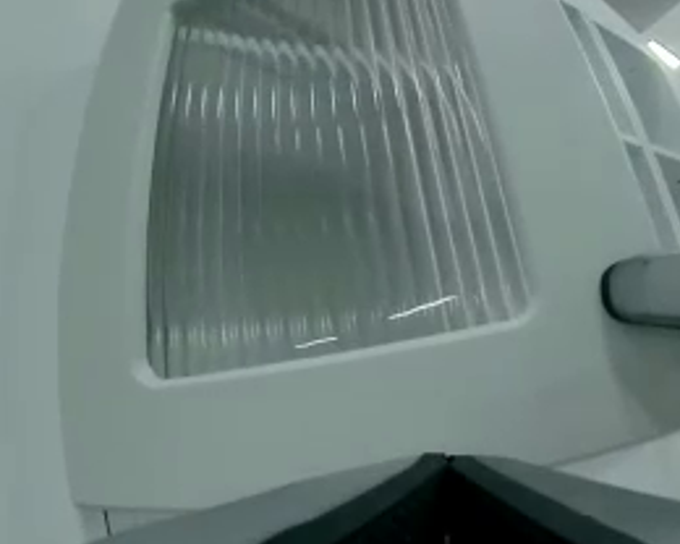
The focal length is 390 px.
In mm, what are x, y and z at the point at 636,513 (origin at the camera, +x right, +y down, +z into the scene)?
(56, 50, 57)

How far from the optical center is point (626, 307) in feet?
0.358

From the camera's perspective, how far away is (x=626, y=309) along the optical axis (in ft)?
0.359

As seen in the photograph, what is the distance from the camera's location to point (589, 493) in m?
0.069

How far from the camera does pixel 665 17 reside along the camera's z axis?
3214mm

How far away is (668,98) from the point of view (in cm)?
63.2

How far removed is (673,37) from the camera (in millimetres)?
3356

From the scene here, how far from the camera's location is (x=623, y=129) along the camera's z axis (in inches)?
19.65

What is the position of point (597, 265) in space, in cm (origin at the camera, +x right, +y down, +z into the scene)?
(10.1, -0.3, 13.4)

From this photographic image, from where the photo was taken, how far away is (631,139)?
47.9 cm

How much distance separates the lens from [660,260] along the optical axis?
101 mm

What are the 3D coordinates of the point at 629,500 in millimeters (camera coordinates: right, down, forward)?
(58, 50, 62)
